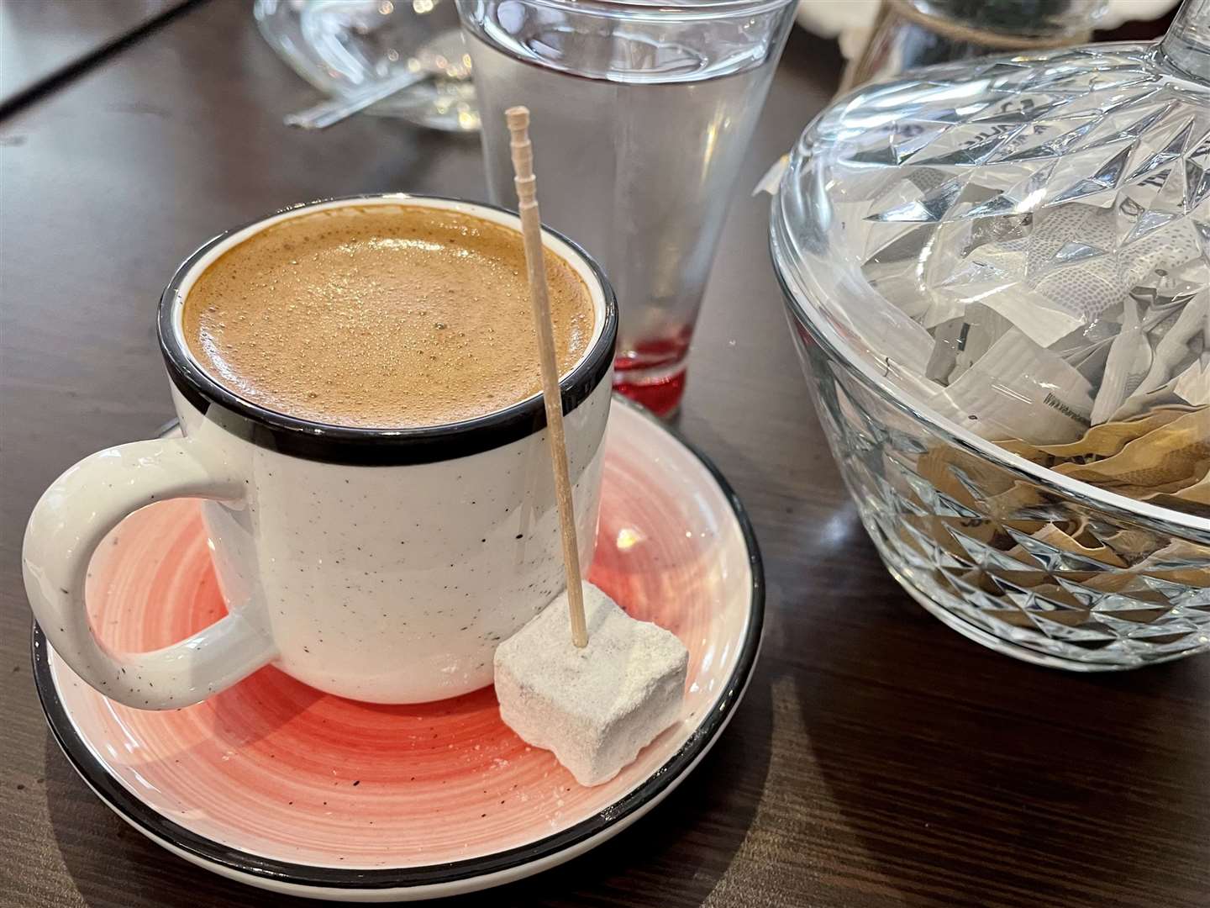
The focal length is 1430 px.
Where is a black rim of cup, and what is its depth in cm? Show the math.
Position in the image: (367, 437)
Edge pixels: (170, 376), (602, 379)
Apparent size = √((602 − 170)² + (379 − 376)²) = 432 px
True size ≈ 5.9 cm
Depth = focal length × true size ÷ apparent size = 1430 × 5.9 ÷ 432 = 19.5 cm
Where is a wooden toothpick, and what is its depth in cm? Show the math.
Position in the image: (549, 357)
Edge pixels: (519, 107), (581, 644)
Apparent size = √((581 − 519)² + (644 − 107)²) = 541 px
True size ≈ 7.4 cm
Depth = focal length × true size ÷ apparent size = 1430 × 7.4 ÷ 541 = 19.6 cm
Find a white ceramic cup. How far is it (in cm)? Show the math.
Position in the image: (333, 525)
Edge pixels: (28, 592), (599, 467)
Apparent size = √((599 − 28)² + (592 − 467)²) = 585 px
True size ≈ 8.4 cm
Depth = focal length × true size ÷ apparent size = 1430 × 8.4 ÷ 585 = 20.5 cm
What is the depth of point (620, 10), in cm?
26.7
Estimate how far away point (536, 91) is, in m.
0.283
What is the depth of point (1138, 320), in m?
0.222
